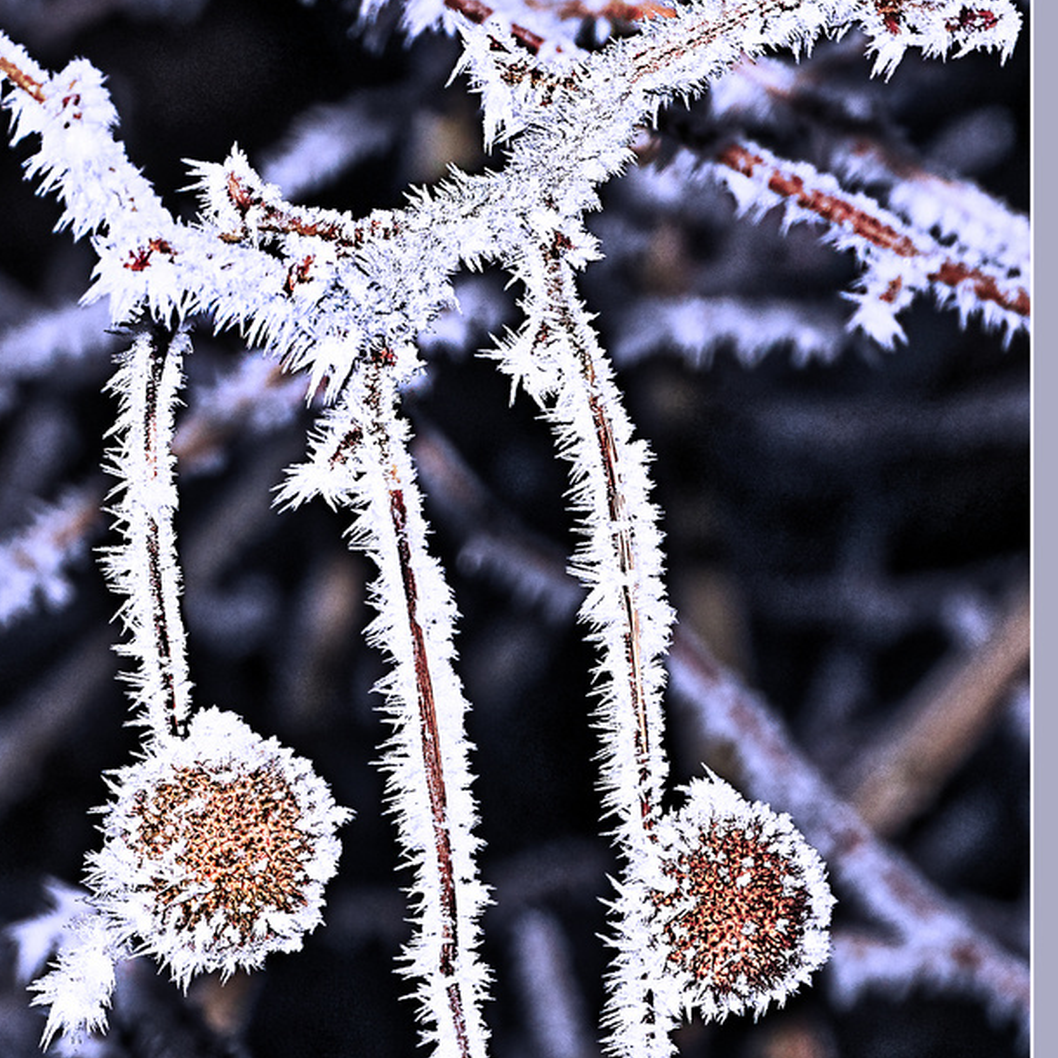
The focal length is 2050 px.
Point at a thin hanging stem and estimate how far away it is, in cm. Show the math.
Location: (152, 532)
Endpoints: (146, 329), (158, 739)
Size in the image = sqrt((158 - 146)^2 + (739 - 329)^2) = 410 px
Actual size: about 4.3 cm
Distance from the camera = focal length * actual size / size in the image = 2050 * 4.3 / 410 = 21.5 cm
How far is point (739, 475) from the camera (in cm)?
26.5
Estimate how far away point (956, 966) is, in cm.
27.1
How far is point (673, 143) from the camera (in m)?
0.259
